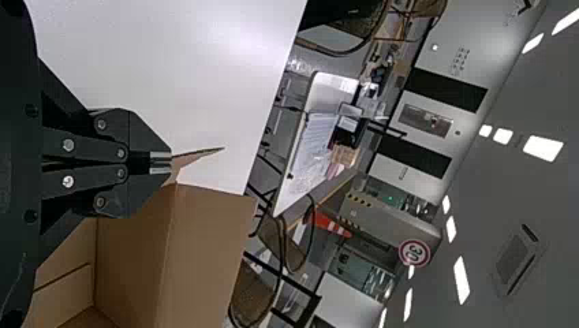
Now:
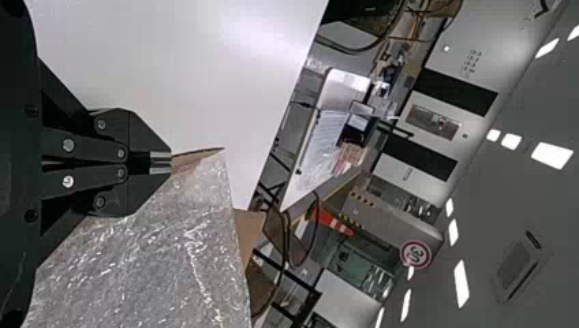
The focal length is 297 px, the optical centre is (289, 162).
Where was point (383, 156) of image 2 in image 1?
[377, 156]
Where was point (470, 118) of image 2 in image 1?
[462, 115]
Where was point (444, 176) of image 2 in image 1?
[439, 174]
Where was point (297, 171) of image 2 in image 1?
[288, 175]
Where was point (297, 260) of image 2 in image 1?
[294, 264]
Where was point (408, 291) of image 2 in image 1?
[410, 290]
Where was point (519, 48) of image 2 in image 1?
[506, 44]
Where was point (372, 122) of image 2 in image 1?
[361, 123]
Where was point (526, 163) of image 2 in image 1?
[519, 157]
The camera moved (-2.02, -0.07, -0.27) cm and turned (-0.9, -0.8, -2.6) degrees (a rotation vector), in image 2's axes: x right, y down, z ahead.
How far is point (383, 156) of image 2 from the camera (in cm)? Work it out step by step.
Same point in image 1: (377, 156)
Lens distortion: small
Without the rotation = (377, 156) rotated by (0.9, 0.8, 2.6) degrees = (382, 155)
Parallax in x = 382 - 383 = -1 px, too small to triangulate
Depth by eye ≈ 1021.6 cm
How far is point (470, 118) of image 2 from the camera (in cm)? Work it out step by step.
Same point in image 1: (462, 115)
Lens distortion: small
Without the rotation = (462, 115) rotated by (0.9, 0.8, 2.6) degrees = (470, 118)
Parallax in x = 470 - 470 = 0 px, too small to triangulate
Depth by eye ≈ 881.0 cm
